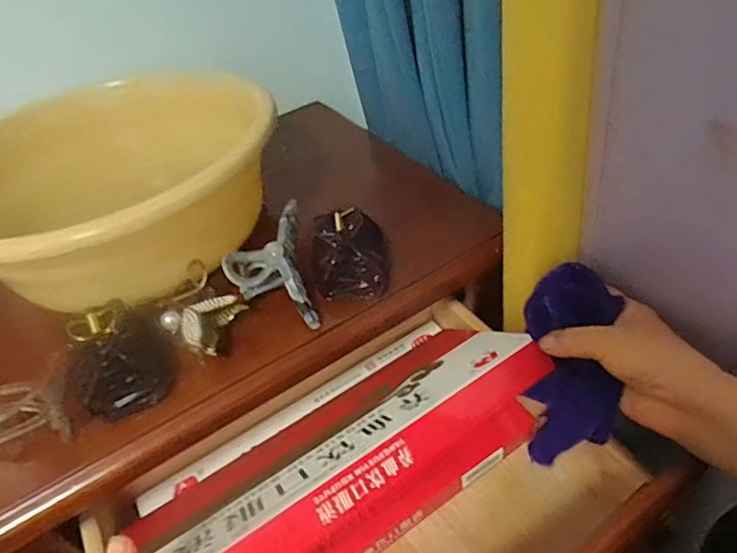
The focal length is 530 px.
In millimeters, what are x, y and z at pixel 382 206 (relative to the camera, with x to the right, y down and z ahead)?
(17, -80, 602)

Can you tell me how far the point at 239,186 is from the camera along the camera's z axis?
53.4 cm

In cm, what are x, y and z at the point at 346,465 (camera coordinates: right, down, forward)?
(-1.4, 12.4, 34.8)

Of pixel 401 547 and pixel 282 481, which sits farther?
pixel 401 547

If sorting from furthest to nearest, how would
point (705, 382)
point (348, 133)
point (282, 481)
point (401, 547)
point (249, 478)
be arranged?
point (348, 133) > point (249, 478) > point (401, 547) > point (282, 481) > point (705, 382)

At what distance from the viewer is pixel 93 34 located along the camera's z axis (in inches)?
33.78

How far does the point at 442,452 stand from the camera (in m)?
0.426

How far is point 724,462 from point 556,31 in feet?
0.893

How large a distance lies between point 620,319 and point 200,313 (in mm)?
312

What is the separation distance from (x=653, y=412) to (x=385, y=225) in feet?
1.109

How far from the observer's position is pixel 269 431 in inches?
20.36

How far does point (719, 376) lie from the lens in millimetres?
315

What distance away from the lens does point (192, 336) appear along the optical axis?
39.3cm

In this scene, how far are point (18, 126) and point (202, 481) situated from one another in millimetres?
369

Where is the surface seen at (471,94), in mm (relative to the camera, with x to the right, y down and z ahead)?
(91, -160, 458)

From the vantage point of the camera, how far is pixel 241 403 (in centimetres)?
49.4

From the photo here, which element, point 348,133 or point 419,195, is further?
point 348,133

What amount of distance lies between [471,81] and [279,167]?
0.306 metres

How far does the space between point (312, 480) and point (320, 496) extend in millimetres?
18

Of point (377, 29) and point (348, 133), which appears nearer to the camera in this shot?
point (377, 29)

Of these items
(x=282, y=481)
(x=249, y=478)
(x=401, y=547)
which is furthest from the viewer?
(x=249, y=478)

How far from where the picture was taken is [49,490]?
40.1 cm

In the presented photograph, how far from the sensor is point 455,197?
55.7 cm
